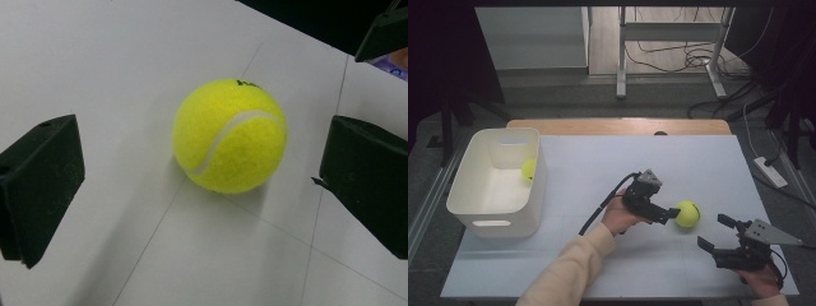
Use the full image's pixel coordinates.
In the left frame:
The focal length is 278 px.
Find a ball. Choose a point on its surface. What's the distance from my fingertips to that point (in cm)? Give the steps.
Where the fingertips would meet: pixel (196, 140), depth: about 10.8 cm
Ball: pixel (230, 135), depth: about 13.4 cm
Ahead = object depth - fingertip depth = 13.4 - 10.8 = 2.6 cm
Right of the fingertips: about 1.7 cm
Down from the fingertips: about -0.4 cm
Distance = sqrt(ahead^2 + right^2 + down^2) = sqrt(2.6^2 + 1.7^2 + (-0.4)^2) = 3.1 cm
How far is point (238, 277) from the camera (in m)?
0.15
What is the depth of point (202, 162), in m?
0.14
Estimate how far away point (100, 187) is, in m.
0.16
